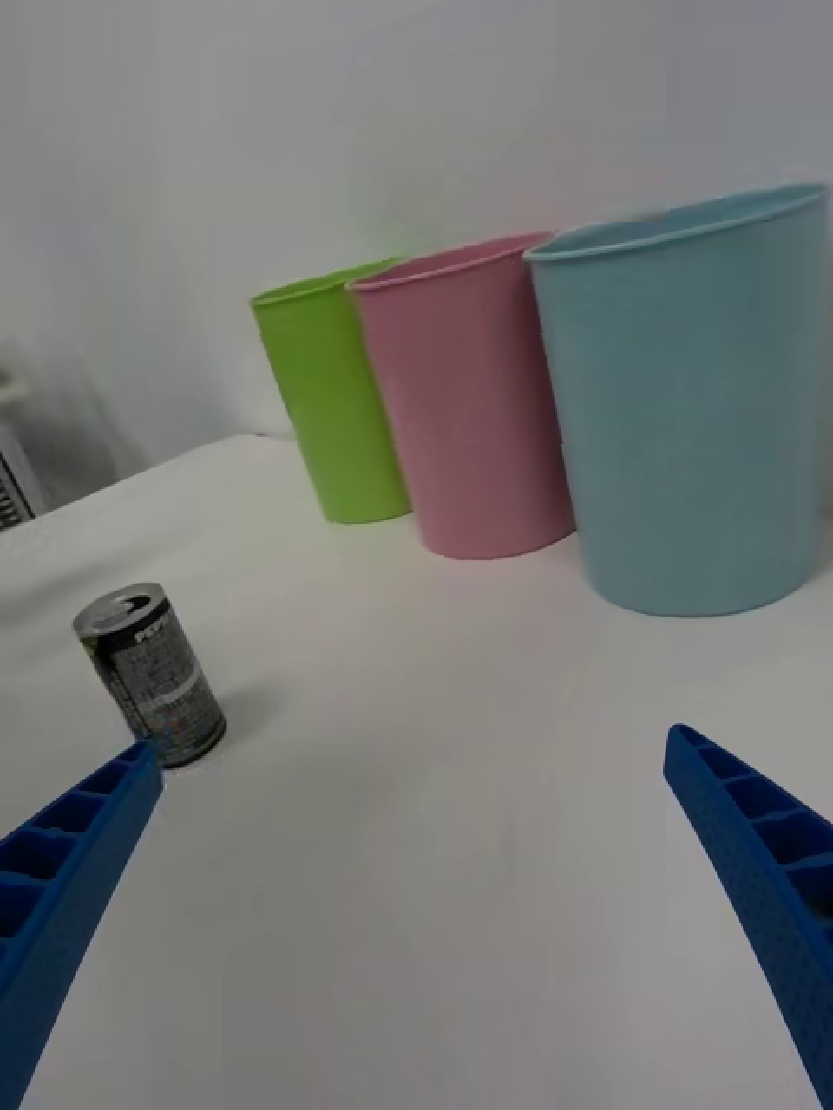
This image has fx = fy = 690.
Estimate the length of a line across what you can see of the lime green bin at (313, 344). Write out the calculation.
True size ~ 25.8 cm
Edge pixels: (322, 275), (338, 521)
Size in pixels = sqrt((338 - 322)**2 + (521 - 275)**2) = 247 px
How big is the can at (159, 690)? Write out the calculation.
True size ~ 11.0 cm
Edge pixels: (111, 594), (194, 760)
Size in pixels = sqrt((194 - 111)**2 + (760 - 594)**2) = 186 px
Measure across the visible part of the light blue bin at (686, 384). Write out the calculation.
True size ~ 26.4 cm
Edge pixels: (672, 210), (750, 608)
Size in pixels = sqrt((750 - 672)**2 + (608 - 210)**2) = 406 px
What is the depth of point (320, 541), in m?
0.66
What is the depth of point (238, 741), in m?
0.42
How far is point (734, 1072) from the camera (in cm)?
21.0
